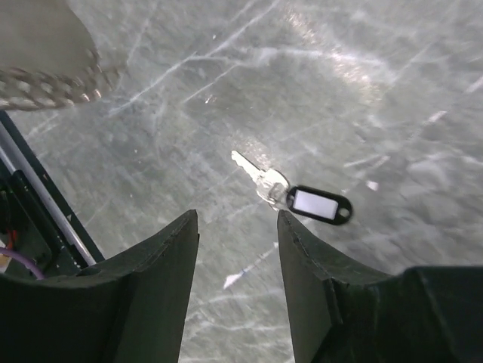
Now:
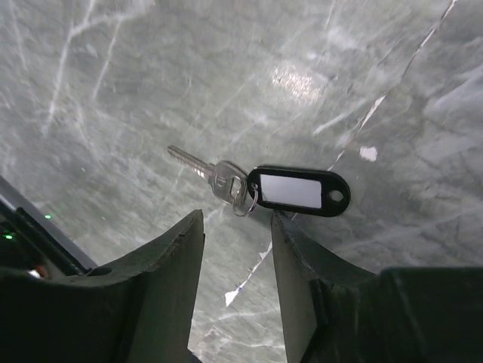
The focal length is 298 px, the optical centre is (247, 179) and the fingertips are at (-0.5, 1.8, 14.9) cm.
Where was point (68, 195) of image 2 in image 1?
[101, 169]
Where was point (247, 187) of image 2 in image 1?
[286, 194]
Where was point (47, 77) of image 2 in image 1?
[145, 76]
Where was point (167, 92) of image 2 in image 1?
[251, 116]
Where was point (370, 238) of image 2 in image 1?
[359, 239]
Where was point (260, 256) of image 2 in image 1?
[273, 245]
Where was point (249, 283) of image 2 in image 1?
[255, 267]
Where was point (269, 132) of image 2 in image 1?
[315, 159]
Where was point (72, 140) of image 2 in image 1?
[140, 126]
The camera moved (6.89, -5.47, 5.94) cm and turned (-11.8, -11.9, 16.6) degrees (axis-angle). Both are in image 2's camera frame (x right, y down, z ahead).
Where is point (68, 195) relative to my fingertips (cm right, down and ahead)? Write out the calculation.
Same point in image 1: (101, 169)
Lens distortion: small
With the camera's turn undone = (101, 169) rotated by (11.8, 11.9, -16.6) degrees = (164, 142)
Disparity in x = 164 - 68 = 96 px
Pixels from centre = 164 - 247 = -83 px
Depth = (focal length · move right - pixels from centre · move ahead) / disparity = (298 · 6.89 - (-83) · 5.94) / 96 = (2053.22 - (-493.02)) / 96 = 2546.24 / 96 = 26.5 cm
Right of the camera ≈ -16.1 cm
Down from the camera ≈ 1.4 cm
From the fingertips = (right, down, depth) - fingertips = (-16.1, 1.4, 26.5) - (-0.5, 1.8, 14.9) = (-15.6, -0.4, 11.6) cm
Would the fingertips close on that exact spot? no
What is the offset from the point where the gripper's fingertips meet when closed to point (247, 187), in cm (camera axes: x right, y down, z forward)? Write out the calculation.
Same point in image 1: (286, 194)
Lens distortion: small
With the camera's turn undone = (286, 194) rotated by (11.8, 11.9, -16.6) degrees = (346, 110)
Disparity in x = 346 - 247 = 99 px
Pixels from centre = 346 - 247 = 99 px
Depth = (focal length · move right - pixels from centre · move ahead) / disparity = (298 · 6.89 - 99 · 5.94) / 99 = (2053.22 - 588.06) / 99 = 1465.16 / 99 = 14.8 cm
Right of the camera = (x - centre x) · depth / focal length = (247 - 247) · 14.8 / 298 = 0.0 cm
Down from the camera = (y - centre y) · depth / focal length = (187 - 179) · 14.8 / 298 = 0.4 cm
From the fingertips = (right, down, depth) - fingertips = (0.0, 0.4, 14.8) - (-0.5, 1.8, 14.9) = (0.5, -1.4, -0.1) cm
Would the fingertips close on that exact spot? maybe
